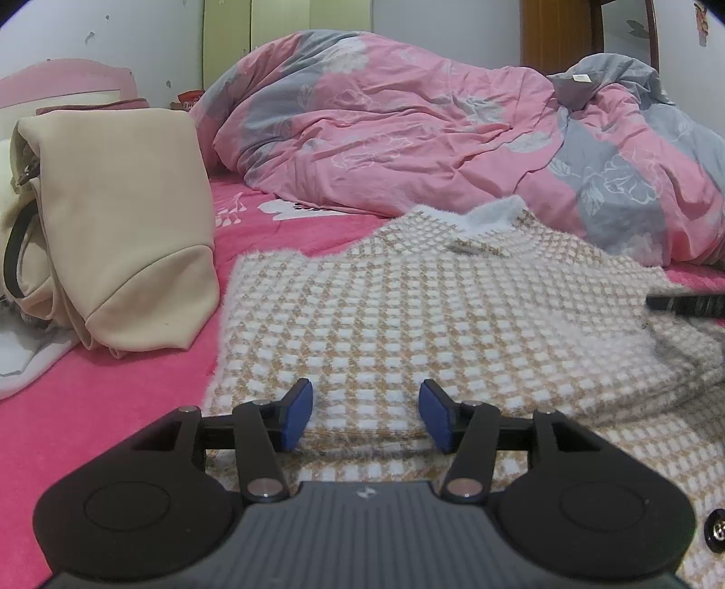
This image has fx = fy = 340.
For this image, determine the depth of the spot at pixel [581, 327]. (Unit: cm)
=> ~18.9 cm
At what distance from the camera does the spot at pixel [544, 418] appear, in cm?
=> ~8.6 cm
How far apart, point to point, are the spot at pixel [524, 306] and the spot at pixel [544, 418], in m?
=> ~0.138 m
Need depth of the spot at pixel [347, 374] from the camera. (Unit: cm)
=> ~16.7 cm
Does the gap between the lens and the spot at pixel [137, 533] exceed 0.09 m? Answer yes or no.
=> No
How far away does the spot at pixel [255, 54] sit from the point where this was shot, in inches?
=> ~23.7 in
